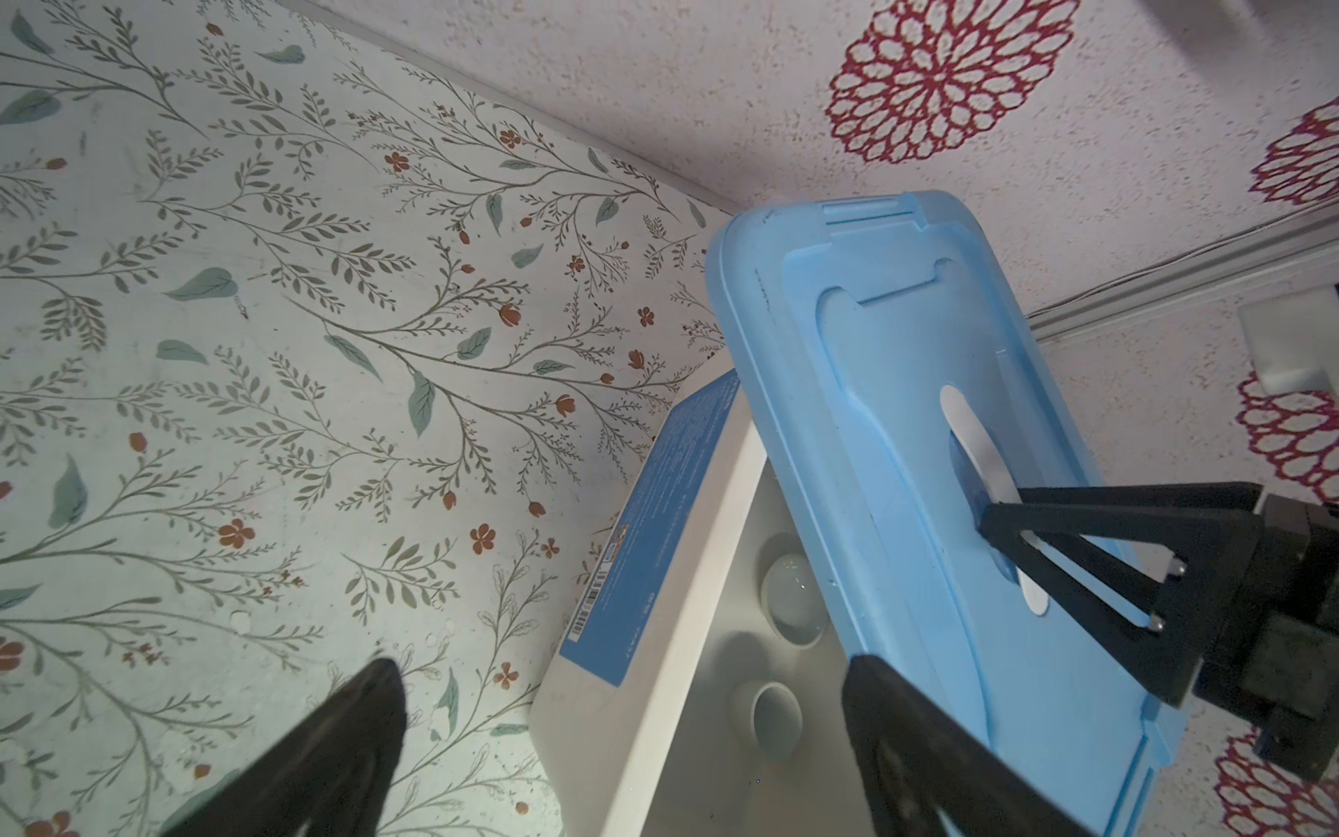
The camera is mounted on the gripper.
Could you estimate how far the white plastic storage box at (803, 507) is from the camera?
Around 17.7 cm
